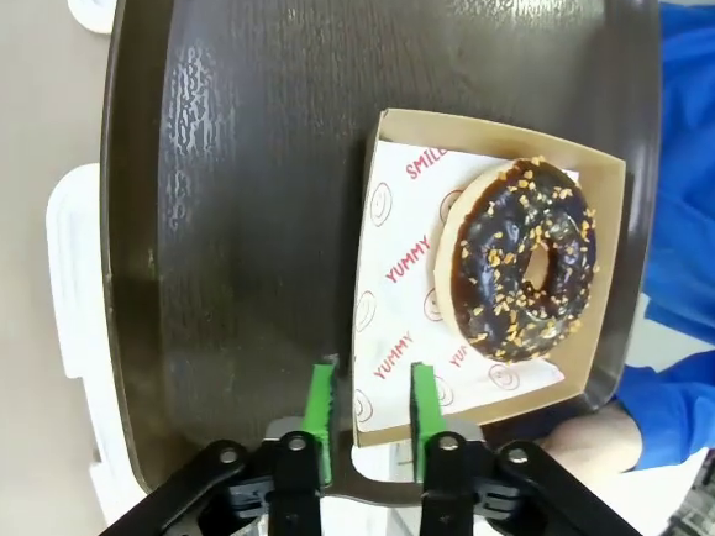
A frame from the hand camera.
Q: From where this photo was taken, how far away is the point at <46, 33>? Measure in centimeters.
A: Approximately 27.4 cm.
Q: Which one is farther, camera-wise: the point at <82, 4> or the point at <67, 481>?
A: The point at <67, 481>.
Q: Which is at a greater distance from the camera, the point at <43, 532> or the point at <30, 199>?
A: The point at <43, 532>.
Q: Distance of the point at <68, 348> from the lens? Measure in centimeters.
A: Approximately 32.1 cm.
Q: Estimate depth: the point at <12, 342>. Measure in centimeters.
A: Approximately 32.3 cm.
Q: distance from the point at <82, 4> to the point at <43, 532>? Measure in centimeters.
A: Approximately 55.0 cm.
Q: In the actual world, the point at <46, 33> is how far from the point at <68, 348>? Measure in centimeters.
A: Approximately 27.0 cm.
